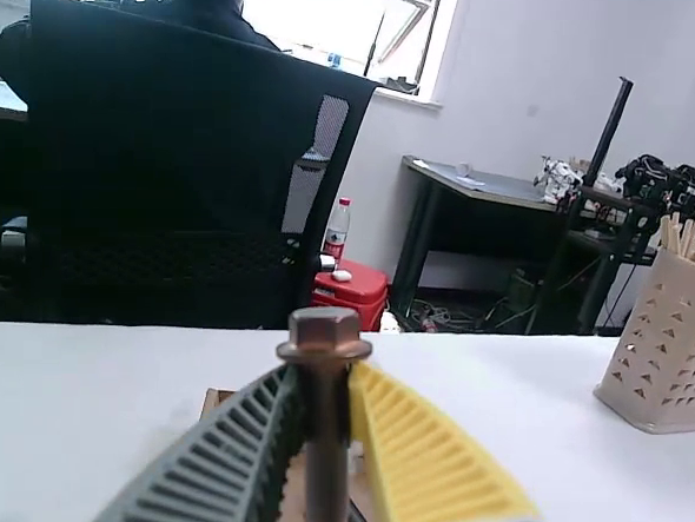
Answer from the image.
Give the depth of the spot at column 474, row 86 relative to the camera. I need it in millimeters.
2498
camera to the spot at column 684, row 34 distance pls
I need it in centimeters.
262.5
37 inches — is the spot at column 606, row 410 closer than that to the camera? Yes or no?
yes
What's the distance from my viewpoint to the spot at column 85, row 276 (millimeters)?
797
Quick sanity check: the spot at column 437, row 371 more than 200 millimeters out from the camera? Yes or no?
yes
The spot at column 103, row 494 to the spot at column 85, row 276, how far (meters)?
0.552
